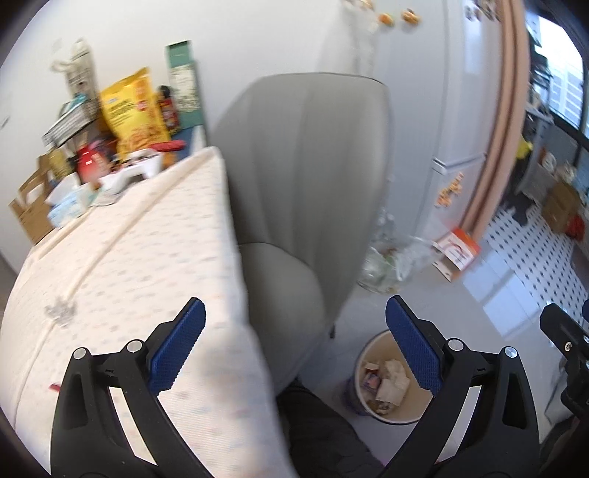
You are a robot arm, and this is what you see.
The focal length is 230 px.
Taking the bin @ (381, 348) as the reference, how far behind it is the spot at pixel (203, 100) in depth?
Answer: Roughly 22 cm
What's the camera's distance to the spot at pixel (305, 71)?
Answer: Roughly 80 cm
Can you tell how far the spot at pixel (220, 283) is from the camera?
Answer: Roughly 23 cm
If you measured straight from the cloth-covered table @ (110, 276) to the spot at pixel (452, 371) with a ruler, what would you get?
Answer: Roughly 37 cm
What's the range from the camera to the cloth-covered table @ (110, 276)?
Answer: Roughly 24 cm
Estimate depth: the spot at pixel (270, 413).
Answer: Roughly 15 cm
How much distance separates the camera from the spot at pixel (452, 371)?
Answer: Roughly 5 cm
